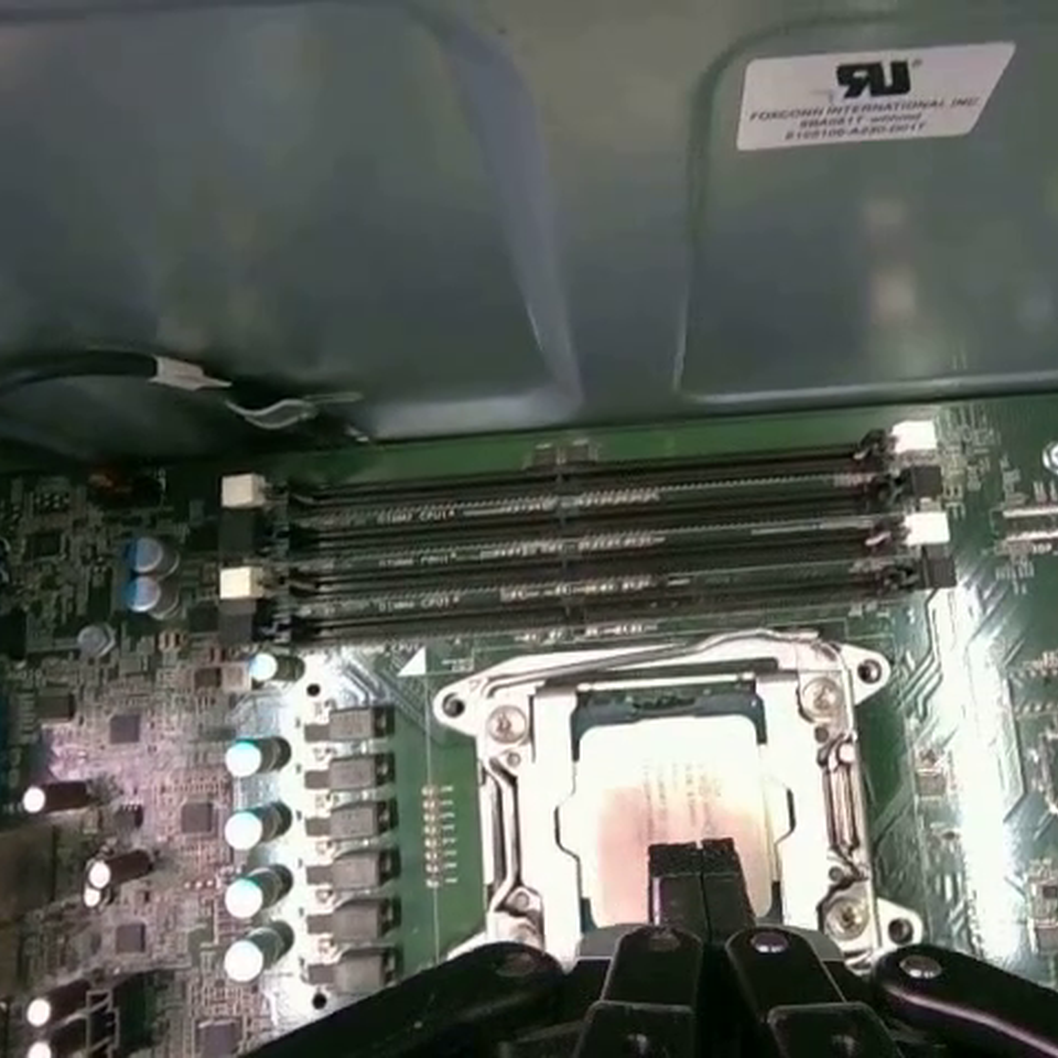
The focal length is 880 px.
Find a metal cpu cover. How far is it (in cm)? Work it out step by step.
Pixel: (622, 750)
Opposite edges: (483, 831), (860, 789)
Span in the image = sqrt((860 - 483)^2 + (831 - 789)^2) = 379 px
Actual span: about 8.2 cm
Distance = focal length * actual span / span in the image = 880 * 8.2 / 379 = 19.0 cm
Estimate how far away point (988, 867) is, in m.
0.192
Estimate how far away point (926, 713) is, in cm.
19.8
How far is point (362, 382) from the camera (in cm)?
18.2
